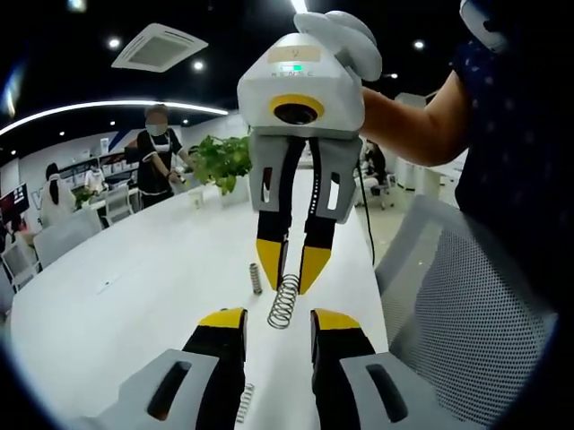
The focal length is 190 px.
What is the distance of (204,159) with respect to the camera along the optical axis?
0.725 m

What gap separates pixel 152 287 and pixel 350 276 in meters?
0.398

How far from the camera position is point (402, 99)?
11.183 ft

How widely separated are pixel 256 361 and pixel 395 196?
13.755 ft

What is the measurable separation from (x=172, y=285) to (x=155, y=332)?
0.416 ft

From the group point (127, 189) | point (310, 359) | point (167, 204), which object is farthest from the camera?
point (127, 189)

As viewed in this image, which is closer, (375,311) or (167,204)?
(375,311)

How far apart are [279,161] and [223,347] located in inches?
4.80

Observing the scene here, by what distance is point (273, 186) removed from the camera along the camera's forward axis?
0.453 ft

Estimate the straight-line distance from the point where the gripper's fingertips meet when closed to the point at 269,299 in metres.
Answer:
0.188

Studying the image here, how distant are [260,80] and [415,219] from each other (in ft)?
1.016

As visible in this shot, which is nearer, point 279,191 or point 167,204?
point 279,191

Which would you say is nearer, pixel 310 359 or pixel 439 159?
pixel 310 359

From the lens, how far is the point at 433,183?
8.669 ft

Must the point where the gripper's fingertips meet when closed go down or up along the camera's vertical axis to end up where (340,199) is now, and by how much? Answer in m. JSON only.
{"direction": "up", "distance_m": 0.075}

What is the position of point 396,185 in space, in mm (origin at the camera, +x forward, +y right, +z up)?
(4089, 2829, 920)

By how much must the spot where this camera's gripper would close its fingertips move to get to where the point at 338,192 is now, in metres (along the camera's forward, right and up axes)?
(0.014, 0.035, 0.080)

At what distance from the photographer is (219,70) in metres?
2.710

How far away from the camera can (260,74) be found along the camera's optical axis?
6.7cm

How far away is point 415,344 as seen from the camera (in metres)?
0.166

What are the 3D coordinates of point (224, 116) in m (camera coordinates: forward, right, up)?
(4.793, -1.751, 3.128)

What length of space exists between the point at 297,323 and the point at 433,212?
264 mm

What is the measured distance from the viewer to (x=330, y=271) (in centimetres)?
34.7

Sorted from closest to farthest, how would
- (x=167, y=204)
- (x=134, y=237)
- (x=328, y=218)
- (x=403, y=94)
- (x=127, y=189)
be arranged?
(x=328, y=218) → (x=134, y=237) → (x=167, y=204) → (x=127, y=189) → (x=403, y=94)

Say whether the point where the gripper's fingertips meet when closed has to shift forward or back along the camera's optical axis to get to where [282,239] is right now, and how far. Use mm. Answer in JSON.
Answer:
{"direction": "forward", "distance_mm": 27}

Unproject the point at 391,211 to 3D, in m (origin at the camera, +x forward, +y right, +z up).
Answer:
(2.791, 1.787, 0.178)

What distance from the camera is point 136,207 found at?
2441mm
